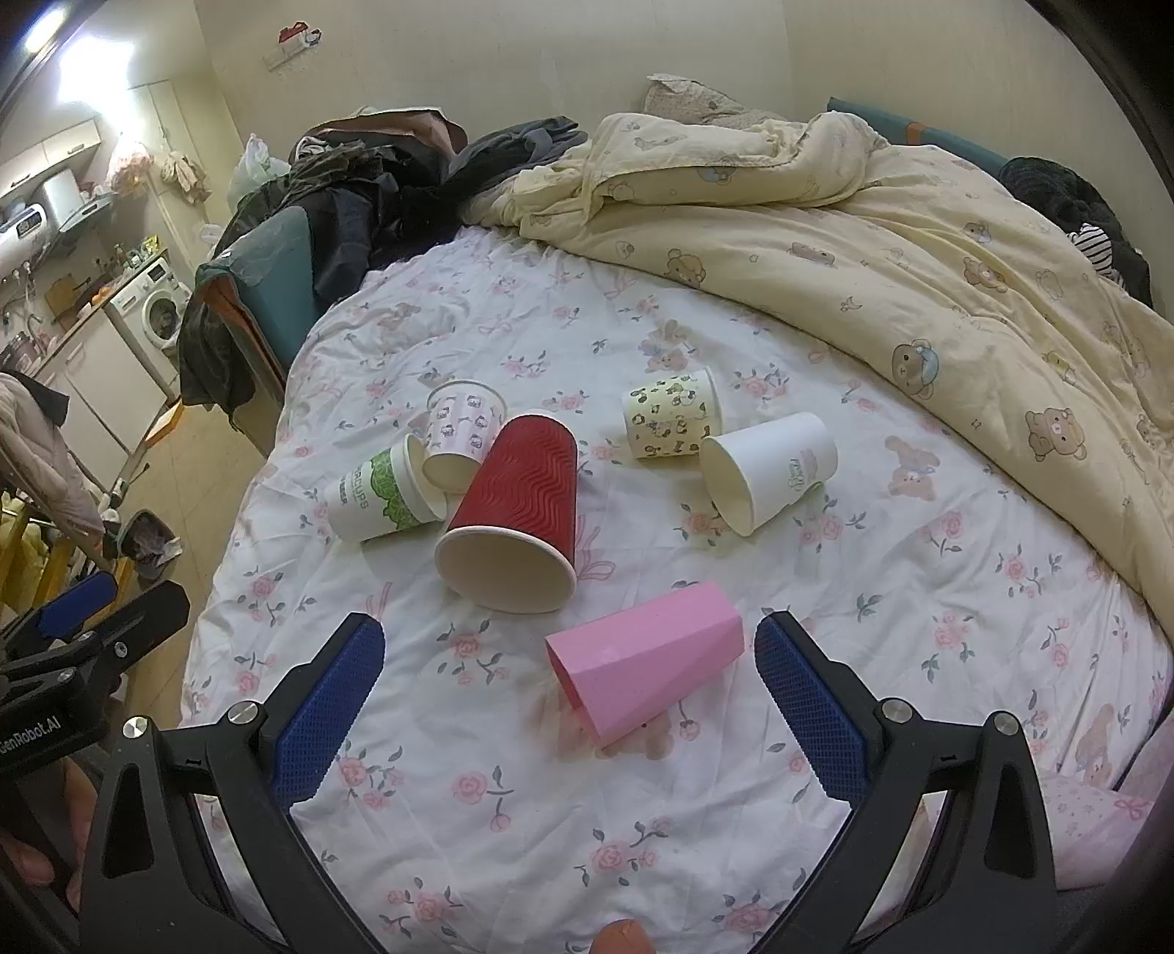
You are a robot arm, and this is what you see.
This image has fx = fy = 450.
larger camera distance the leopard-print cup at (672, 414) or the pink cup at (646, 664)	the leopard-print cup
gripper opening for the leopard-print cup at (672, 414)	2.7 inches
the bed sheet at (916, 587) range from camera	9.0 inches
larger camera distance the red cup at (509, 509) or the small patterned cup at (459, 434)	the small patterned cup
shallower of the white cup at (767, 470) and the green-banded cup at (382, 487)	the white cup
